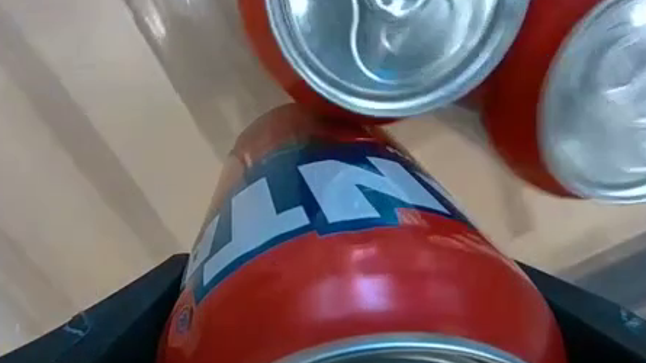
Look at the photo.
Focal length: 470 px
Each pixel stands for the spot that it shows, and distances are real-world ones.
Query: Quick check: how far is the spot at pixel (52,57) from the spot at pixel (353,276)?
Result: roughly 20.3 cm
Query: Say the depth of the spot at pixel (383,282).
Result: Estimated at 6.4 cm.
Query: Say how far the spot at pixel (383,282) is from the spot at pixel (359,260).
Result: The distance is about 0.4 cm.
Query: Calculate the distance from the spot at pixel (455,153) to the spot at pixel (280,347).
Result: About 20.7 cm, straight-line.
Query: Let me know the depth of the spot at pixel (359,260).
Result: It's 6.5 cm away.
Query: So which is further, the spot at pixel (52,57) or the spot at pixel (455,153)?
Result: The spot at pixel (455,153) is the more distant one.
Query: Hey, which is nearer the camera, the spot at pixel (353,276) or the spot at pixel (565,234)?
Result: The spot at pixel (353,276) sits closer.
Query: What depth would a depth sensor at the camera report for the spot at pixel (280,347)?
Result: 6.0 cm.
